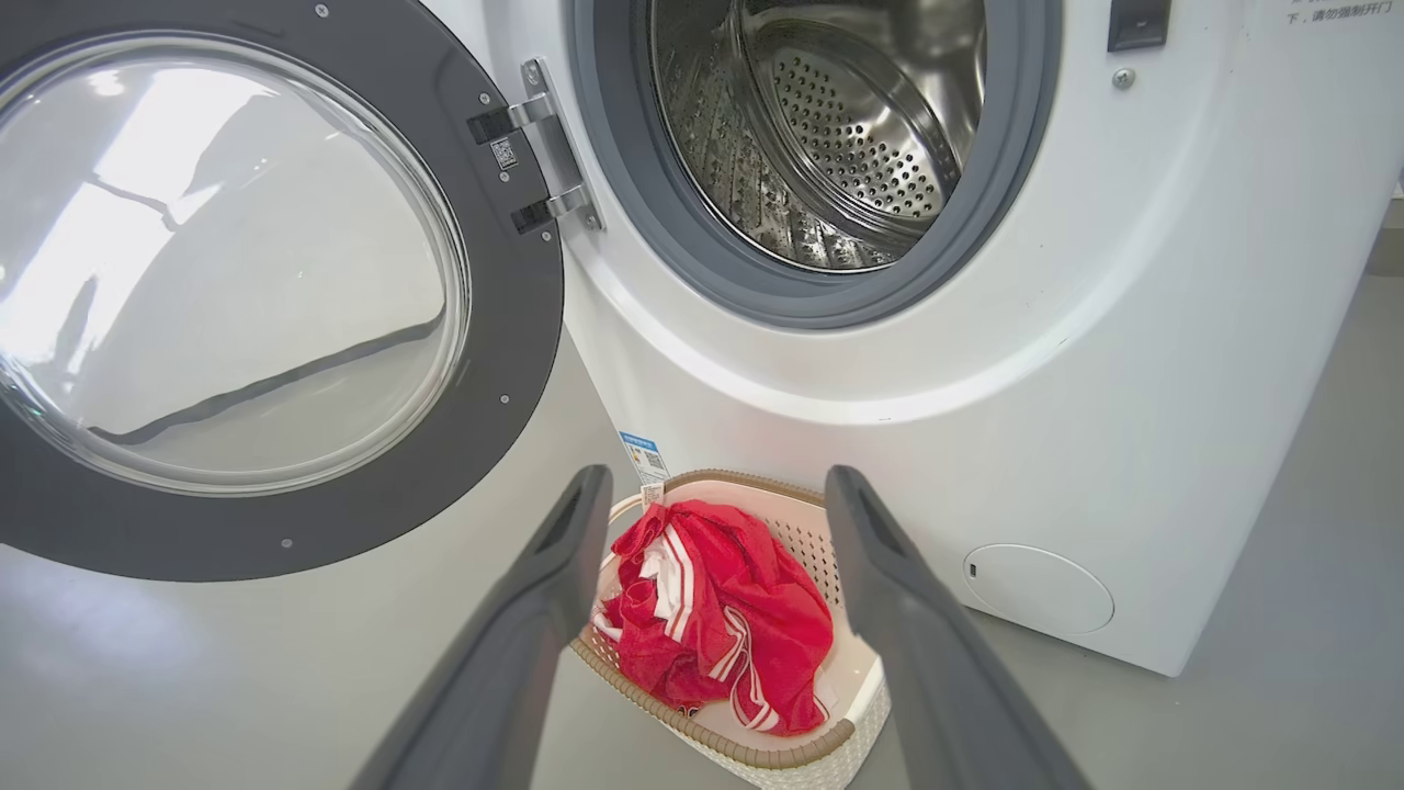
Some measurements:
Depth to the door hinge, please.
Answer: Roughly 42.8 cm.
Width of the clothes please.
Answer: Roughly 19.2 cm.
